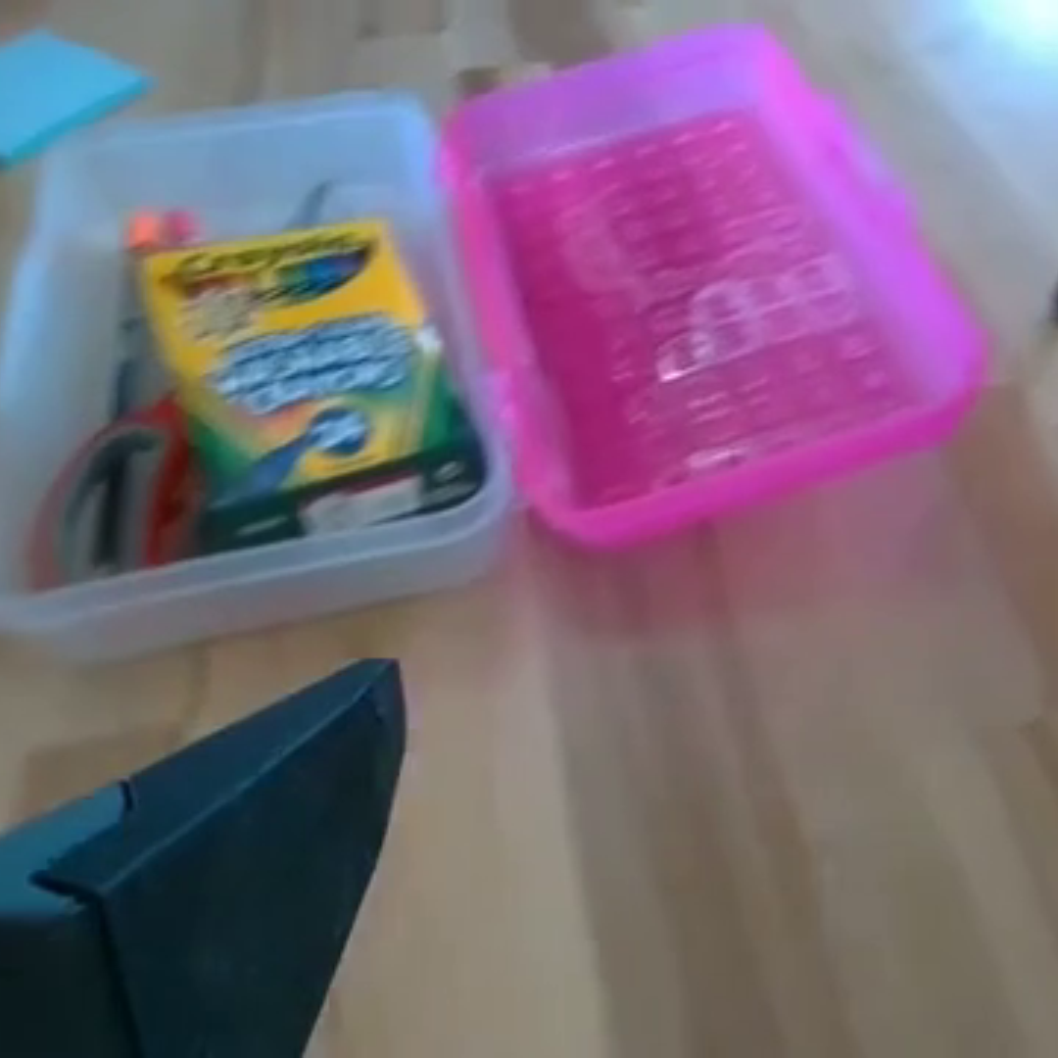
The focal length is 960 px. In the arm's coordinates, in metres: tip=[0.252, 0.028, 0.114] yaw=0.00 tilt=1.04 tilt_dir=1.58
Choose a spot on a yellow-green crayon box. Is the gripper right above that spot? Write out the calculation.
Yellow-green crayon box: at (289, 318)
Going straight down, the gripper lands at: (725, 988)
Gap right in the image ≈ -0.121 m
Gap up in the image ≈ 0.162 m
Image right, in the arm's axes = (cos(yaw), sin(yaw)) = (cos(0.00), sin(0.00)) = (1.000, 0.000)
Image up, in the arm's axes = (-sin(yaw), cos(yaw)) = (0.000, 1.000)
Move = gap right × image right + gap up × image up = -0.121 × (1.000, 0.000) + 0.162 × (0.000, 1.000) = (-0.121, 0.162) m
Target = tip + move = (0.252, 0.028) + (-0.121, 0.162) = (0.131, 0.190) m
Length of the move = √((-0.121)² + 0.162²) = 0.202 m
Lined up (within 0.02 m)? 0.202 ≥ 0.02, so no
